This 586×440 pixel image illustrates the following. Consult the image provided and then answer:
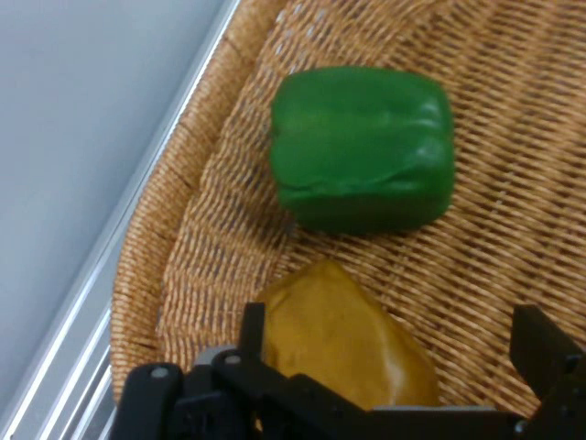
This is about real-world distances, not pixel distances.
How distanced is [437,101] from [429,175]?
3.1 cm

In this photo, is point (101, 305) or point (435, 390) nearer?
point (435, 390)

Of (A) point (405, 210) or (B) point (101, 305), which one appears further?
(B) point (101, 305)

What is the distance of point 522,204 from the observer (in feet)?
0.837

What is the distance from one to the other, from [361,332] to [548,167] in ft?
0.386

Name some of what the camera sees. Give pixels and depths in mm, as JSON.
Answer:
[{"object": "green pepper", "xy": [361, 147], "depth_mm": 229}, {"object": "yellow pepper", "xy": [343, 344], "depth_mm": 223}]

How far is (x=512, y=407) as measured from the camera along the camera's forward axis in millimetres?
234

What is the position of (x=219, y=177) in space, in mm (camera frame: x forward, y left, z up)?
(297, 40, 23)

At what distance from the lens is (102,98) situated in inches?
14.20

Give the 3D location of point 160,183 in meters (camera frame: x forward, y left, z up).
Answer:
(0.283, 0.068, 0.018)

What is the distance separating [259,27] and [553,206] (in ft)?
0.586

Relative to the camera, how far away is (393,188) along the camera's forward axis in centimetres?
22.9

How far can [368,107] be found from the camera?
0.232m

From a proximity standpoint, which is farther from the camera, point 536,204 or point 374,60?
point 374,60

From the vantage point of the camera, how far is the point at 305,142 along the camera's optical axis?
0.239 metres

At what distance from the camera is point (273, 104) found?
0.832 feet

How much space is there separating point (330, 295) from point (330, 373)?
1.29 inches

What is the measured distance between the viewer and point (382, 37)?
303 millimetres
